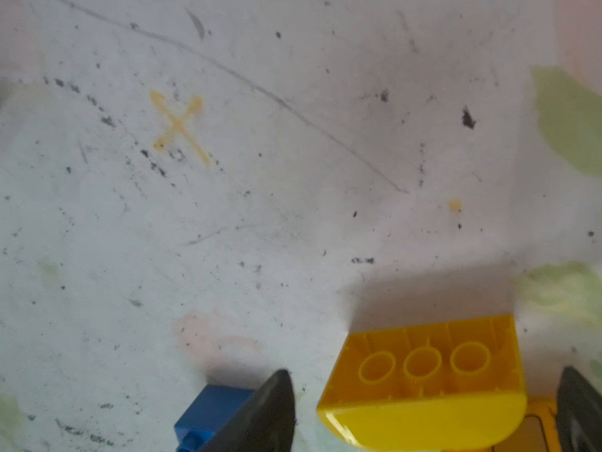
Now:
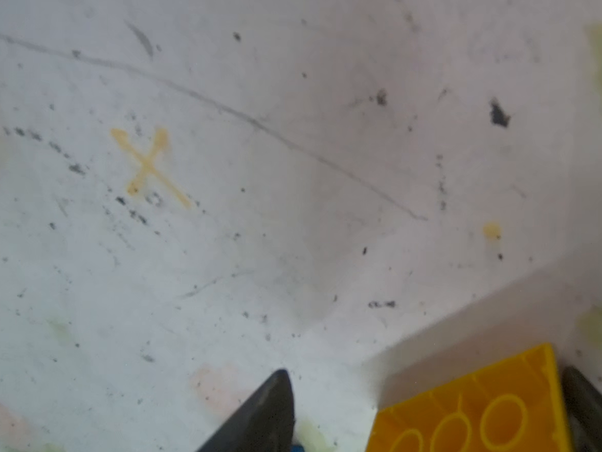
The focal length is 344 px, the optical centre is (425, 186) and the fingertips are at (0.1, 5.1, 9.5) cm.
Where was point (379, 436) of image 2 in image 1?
[350, 352]
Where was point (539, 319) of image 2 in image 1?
[484, 278]
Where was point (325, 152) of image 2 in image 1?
[335, 132]
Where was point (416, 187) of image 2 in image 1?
[402, 166]
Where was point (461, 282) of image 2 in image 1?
[427, 245]
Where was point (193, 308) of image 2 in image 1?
[192, 256]
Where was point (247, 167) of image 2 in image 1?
[267, 136]
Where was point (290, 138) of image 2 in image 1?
[308, 118]
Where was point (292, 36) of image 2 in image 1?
[323, 41]
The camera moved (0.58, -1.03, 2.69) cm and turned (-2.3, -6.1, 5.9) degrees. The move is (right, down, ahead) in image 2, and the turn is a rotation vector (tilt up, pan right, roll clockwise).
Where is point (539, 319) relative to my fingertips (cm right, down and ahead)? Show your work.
Same point in image 1: (484, 278)
Lens distortion: small
Corrected for the turn = (484, 278) rotated by (2.3, 6.1, -5.9) degrees = (530, 257)
Disparity in y = 257 - 319 = -62 px
Pixels from centre = 257 - 186 = 71 px
Depth = (focal length * move down - pixels from centre * move ahead) / disparity = (344 * (-1.03) - 71 * 2.69) / (-62) = (-354.32 - 190.99) / (-62) = -545.31 / (-62) = 8.8 cm
Right of the camera ≈ 2.9 cm
Down from the camera ≈ 3.2 cm
From the fingertips = (right, down, depth) - fingertips = (2.9, 3.2, 8.8) - (0.1, 5.1, 9.5) = (2.8, -1.9, -0.7) cm
Would closing now pinch that exact spot? no
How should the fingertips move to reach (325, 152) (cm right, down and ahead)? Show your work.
Same point in image 1: (335, 132)
Lens distortion: small
Corrected for the turn = (335, 132) rotated by (2.3, 6.1, -5.9) degrees = (367, 127)
Disparity in x = 367 - 325 = 42 px
Pixels from centre = 367 - 425 = -58 px
Depth = (focal length * move right - pixels from centre * move ahead) / disparity = (344 * 0.58 - (-58) * 2.69) / 42 = (199.52 - (-156.02)) / 42 = 355.54 / 42 = 8.5 cm
Right of the camera = (x - centre x) * depth / focal length = (325 - 425) * 8.5 / 344 = -2.5 cm
Down from the camera = (y - centre y) * depth / focal length = (152 - 186) * 8.5 / 344 = -0.8 cm
From the fingertips = (right, down, depth) - fingertips = (-2.5, -0.8, 8.5) - (0.1, 5.1, 9.5) = (-2.6, -5.9, -1.0) cm
Would closing now pinch that exact spot? no
